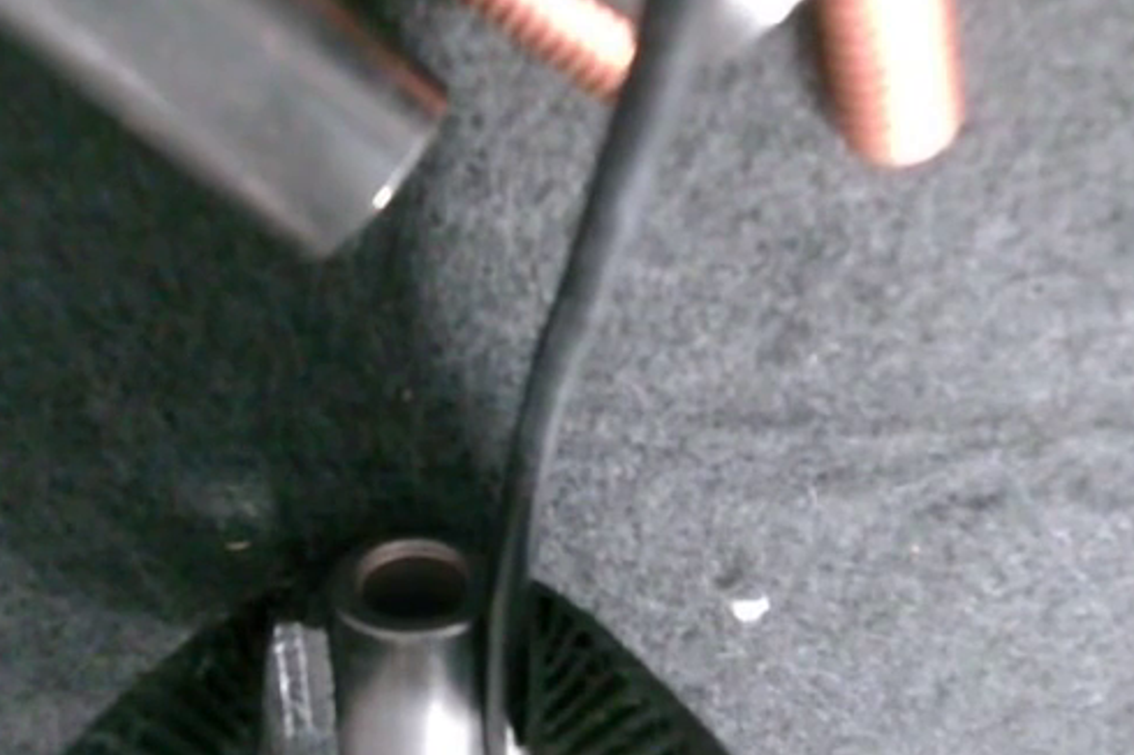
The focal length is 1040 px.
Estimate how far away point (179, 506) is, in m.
0.142
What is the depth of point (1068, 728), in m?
0.173
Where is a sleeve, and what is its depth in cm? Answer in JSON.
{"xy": [406, 739], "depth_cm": 12.2}
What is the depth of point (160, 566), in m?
0.148
